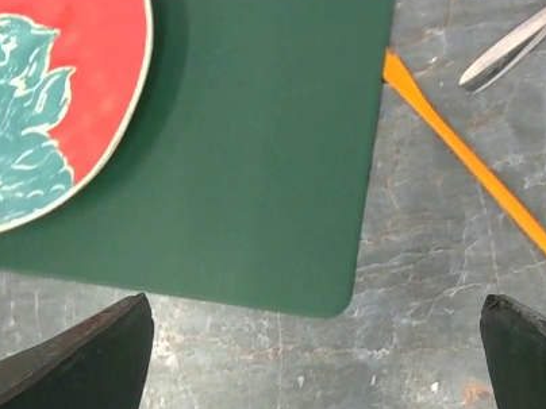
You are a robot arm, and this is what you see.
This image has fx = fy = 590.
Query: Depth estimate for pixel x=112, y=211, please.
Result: About 34.3 cm.
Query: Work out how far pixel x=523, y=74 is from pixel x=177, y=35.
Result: About 19.7 cm.
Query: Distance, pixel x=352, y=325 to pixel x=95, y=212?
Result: About 16.0 cm.
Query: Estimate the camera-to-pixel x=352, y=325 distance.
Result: About 31.4 cm.
